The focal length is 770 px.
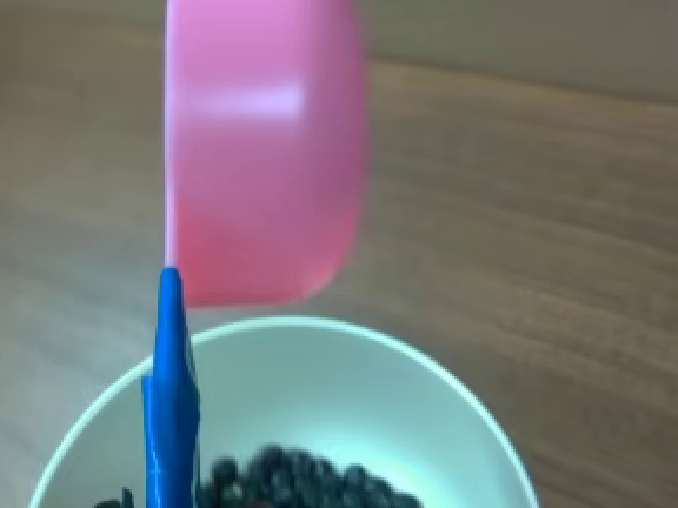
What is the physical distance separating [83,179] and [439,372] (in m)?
0.343

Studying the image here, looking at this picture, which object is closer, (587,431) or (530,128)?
(587,431)

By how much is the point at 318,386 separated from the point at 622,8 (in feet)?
0.864

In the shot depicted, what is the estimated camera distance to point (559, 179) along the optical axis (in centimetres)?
43.0

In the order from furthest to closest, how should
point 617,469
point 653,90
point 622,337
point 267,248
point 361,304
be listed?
point 653,90
point 361,304
point 622,337
point 617,469
point 267,248

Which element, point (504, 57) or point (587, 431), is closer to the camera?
point (587, 431)

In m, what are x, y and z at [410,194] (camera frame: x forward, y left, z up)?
(0.445, -0.037, 0.034)

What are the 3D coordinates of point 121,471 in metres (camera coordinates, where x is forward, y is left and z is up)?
(0.282, 0.083, -0.084)

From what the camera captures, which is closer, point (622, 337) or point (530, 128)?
point (622, 337)

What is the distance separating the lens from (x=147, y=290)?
43.9cm

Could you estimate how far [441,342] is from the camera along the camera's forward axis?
1.257ft

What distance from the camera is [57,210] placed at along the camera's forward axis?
0.498 meters

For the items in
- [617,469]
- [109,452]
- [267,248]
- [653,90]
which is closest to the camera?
[267,248]

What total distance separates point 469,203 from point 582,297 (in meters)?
0.080

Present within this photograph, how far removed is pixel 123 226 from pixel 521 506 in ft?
1.045

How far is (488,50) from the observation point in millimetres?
481

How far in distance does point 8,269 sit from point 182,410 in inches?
17.16

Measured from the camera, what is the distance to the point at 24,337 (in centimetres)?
43.5

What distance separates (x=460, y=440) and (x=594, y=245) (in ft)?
0.564

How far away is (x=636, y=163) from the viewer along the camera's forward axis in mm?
426

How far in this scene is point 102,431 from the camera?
0.276 metres

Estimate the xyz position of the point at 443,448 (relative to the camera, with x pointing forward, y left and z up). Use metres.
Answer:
(0.278, -0.035, -0.068)

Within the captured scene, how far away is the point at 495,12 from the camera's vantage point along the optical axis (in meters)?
0.458
